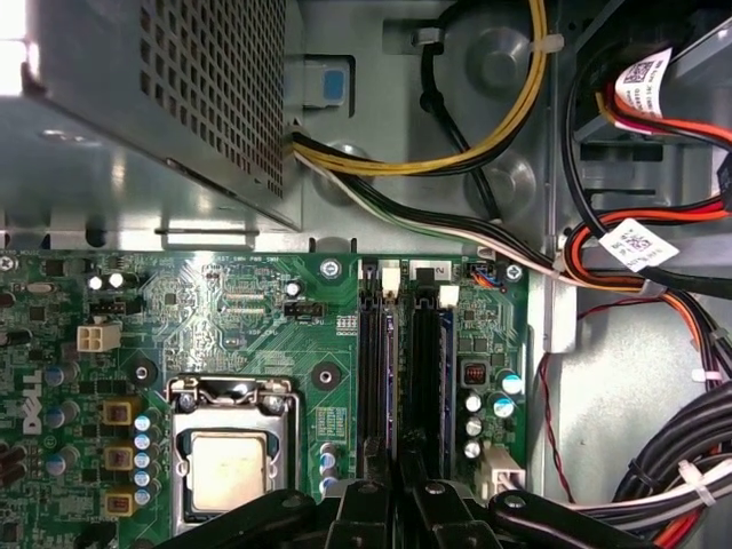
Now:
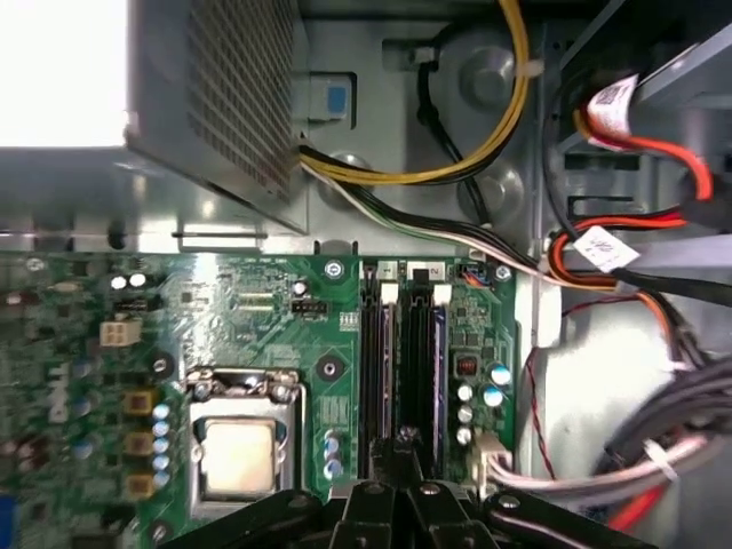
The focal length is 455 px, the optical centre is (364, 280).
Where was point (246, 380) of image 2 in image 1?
[235, 388]
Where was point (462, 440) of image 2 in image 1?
[470, 455]
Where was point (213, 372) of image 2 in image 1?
[199, 380]
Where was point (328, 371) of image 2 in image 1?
[324, 379]
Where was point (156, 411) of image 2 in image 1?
[137, 422]
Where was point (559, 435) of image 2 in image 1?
[575, 448]
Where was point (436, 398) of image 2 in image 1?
[442, 409]
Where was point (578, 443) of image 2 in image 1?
[595, 456]
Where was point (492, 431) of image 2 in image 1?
[502, 445]
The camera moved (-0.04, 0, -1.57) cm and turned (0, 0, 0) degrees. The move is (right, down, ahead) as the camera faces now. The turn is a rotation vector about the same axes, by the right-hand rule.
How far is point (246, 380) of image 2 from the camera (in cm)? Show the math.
Match in image 1: (235, 388)
Lens distortion: small
Without the rotation = (235, 388) rotated by (0, 0, 0) degrees = (235, 388)
Shift in x = 235 - 246 = -11 px
Pixels from centre = 235 - 364 = -129 px
Depth = (focal length * move right - pixels from centre * move ahead) / shift = (455 * (-0.04) - (-129) * (-1.57)) / (-11) = (-18.2 - 202.53) / (-11) = -220.73 / (-11) = 20.1 cm
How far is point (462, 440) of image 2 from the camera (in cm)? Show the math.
Match in image 1: (470, 455)
Lens distortion: small
Without the rotation = (470, 455) rotated by (0, 0, 0) degrees = (470, 455)
Shift in y = 455 - 440 = 15 px
Pixels from centre = 455 - 280 = 175 px
Depth = (focal length * move down - pixels from centre * move ahead) / shift = (455 * 0 - 175 * (-1.57)) / 15 = (0 - (-274.75)) / 15 = 274.75 / 15 = 18.3 cm
